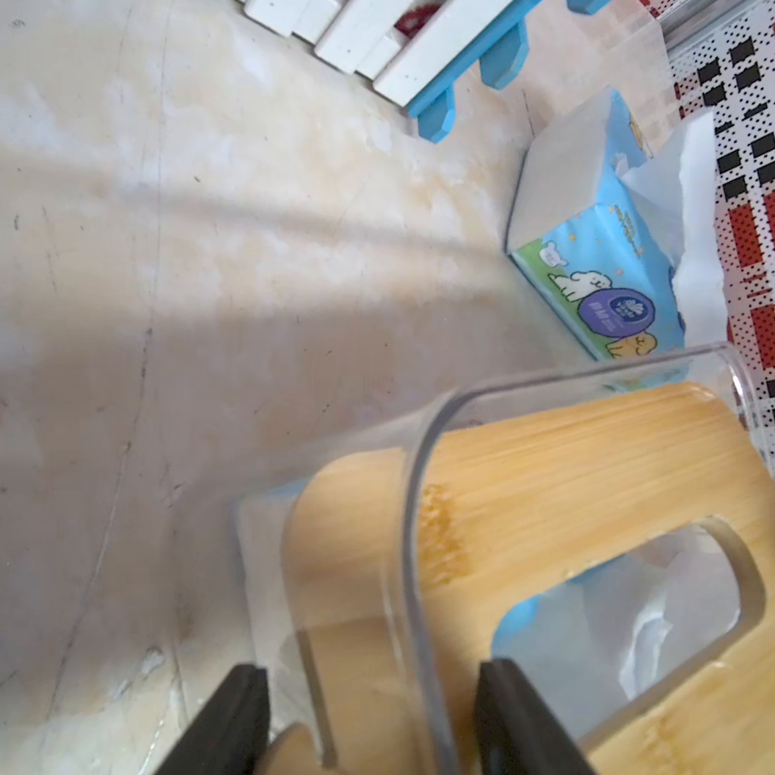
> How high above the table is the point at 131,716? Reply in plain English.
Measured up from the table, the point at 131,716 is at 0.0 inches.
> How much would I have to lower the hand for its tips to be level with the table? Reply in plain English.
The fingertips are 2.8 inches off the table.
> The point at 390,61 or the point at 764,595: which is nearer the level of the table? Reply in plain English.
The one that's lower is the point at 390,61.
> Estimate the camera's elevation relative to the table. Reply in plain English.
The camera is 6.0 inches above the table.
